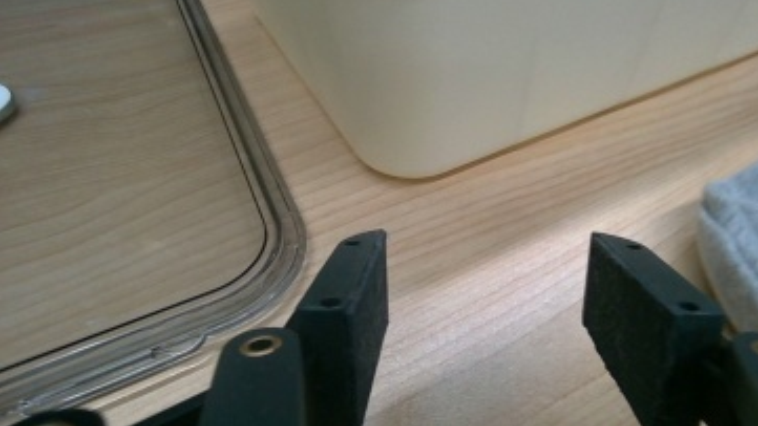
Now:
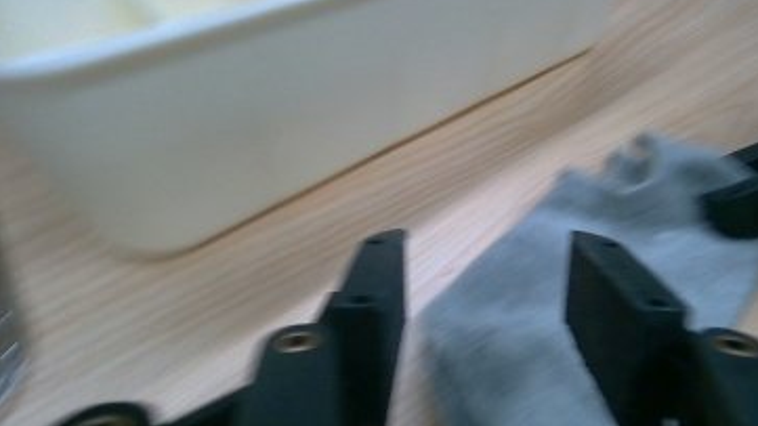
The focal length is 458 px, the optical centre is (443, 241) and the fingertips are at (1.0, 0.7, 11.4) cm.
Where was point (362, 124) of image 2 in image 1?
[604, 75]
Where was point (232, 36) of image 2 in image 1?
out of view
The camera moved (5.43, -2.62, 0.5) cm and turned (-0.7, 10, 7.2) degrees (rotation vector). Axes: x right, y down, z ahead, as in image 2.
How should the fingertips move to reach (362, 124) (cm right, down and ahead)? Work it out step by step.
In image 1: (604, 75)
Lens distortion: small
Without the rotation = (604, 75) rotated by (0.7, -10, -7.2) degrees = (498, 62)
Shift in x = 498 − 362 = 136 px
Pixels from centre = 498 − 443 = 55 px
Depth = (focal length × move right − pixels from centre × move ahead) / shift = (458 × 5.43 − 55 × 0.5) / 136 = (2486.94 − 27.5) / 136 = 2459.44 / 136 = 18.1 cm
Right of the camera = (x − centre x) × depth / focal length = (362 − 443) × 18.1 / 458 = -3.2 cm
Down from the camera = (y − centre y) × depth / focal length = (124 − 241) × 18.1 / 458 = -4.6 cm
From the fingertips = (right, down, depth) − fingertips = (-3.2, -4.6, 18.1) − (1.0, 0.7, 11.4) = (-4.2, -5.3, 6.7) cm
Between the fingers? no
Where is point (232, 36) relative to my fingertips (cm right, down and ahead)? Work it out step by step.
In image 1: out of view, so can't triangulate
Depth ≈ 12.1 cm
Right of the camera = (x − centre x) × depth / focal length = (232 − 443) × 12.1 / 458 = -5.6 cm
Down from the camera = (y − centre y) × depth / focal length = (36 − 241) × 12.1 / 458 = -5.4 cm
From the fingertips = (right, down, depth) − fingertips = (-5.6, -5.4, 12.1) − (1.0, 0.7, 11.4) = (-6.6, -6.1, 0.7) cm
Between the fingers? no
